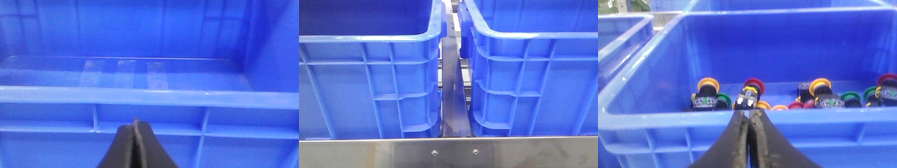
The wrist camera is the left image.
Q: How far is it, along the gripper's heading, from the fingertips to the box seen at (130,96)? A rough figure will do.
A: 5 cm
